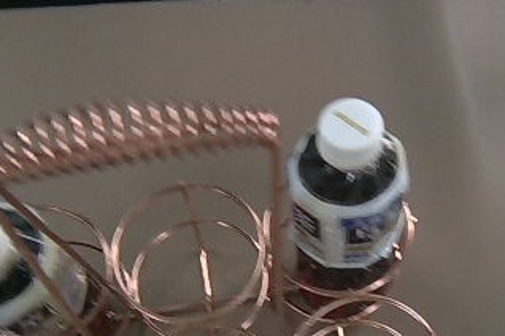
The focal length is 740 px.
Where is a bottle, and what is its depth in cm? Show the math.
Location: (348, 176)
Endpoints: (293, 205), (404, 196)
Apparent size = √((404 − 293)² + (205 − 196)²) = 111 px
True size ≈ 6.2 cm
Depth = focal length × true size ÷ apparent size = 740 × 6.2 ÷ 111 = 41.3 cm
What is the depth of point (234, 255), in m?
0.56
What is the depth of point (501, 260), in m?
0.56
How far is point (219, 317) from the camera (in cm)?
53.5
